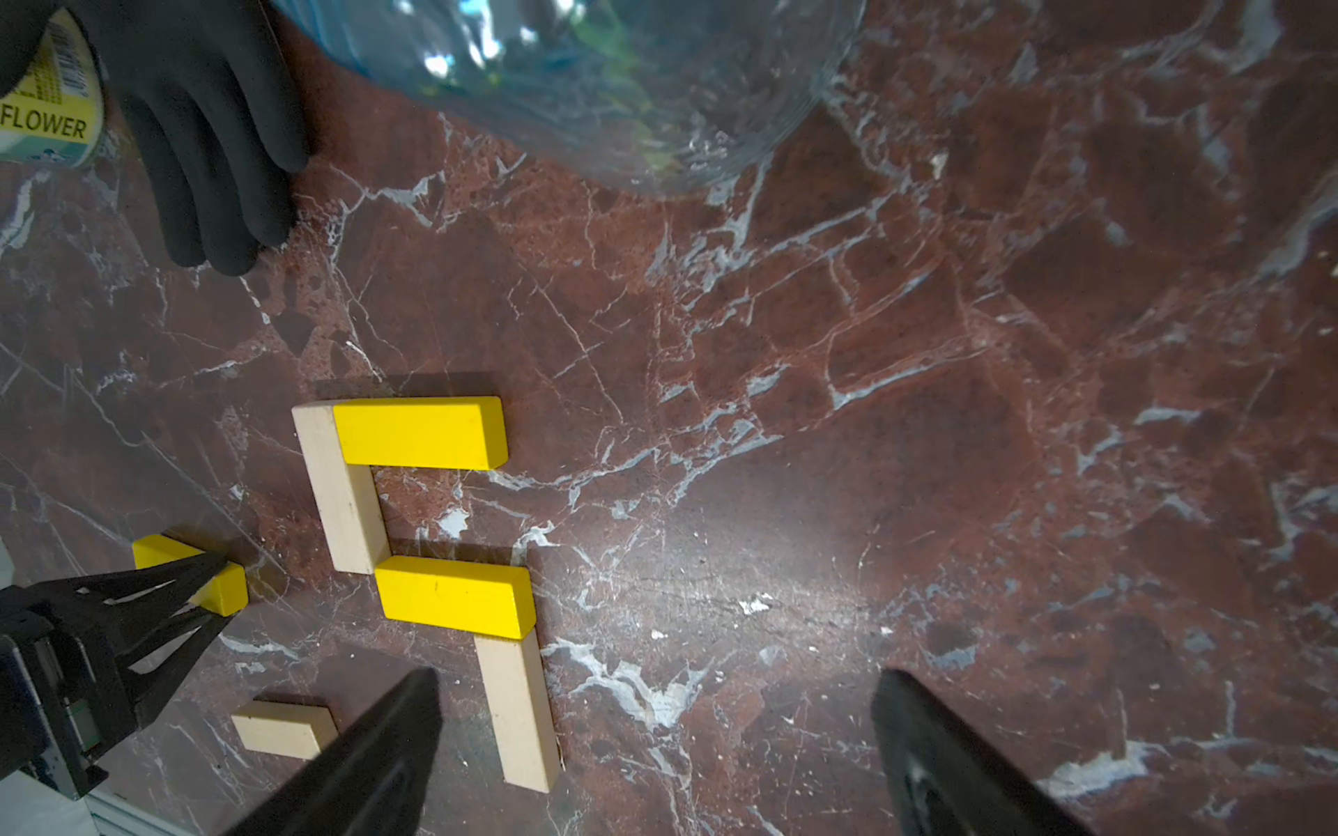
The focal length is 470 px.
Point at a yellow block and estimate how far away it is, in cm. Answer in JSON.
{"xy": [392, 430], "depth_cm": 22.7}
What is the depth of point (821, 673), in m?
0.202
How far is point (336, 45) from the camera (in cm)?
7.8
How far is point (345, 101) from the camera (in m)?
0.209
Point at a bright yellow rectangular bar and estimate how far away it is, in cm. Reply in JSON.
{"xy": [220, 596], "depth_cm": 31.5}
